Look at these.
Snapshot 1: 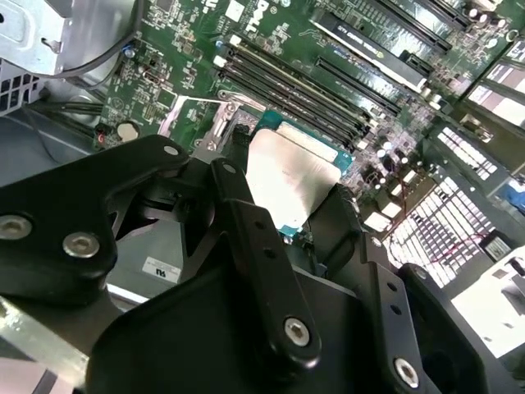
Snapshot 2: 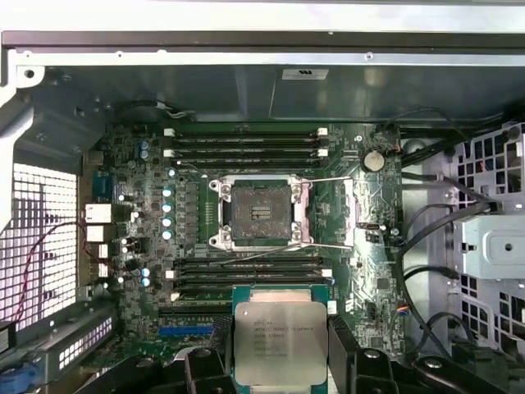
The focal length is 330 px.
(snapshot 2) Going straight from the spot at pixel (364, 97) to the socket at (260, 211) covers 0.140 meters.
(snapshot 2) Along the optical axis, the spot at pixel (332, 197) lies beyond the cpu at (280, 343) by 0.179 meters.
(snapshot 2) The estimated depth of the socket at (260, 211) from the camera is 0.322 meters.
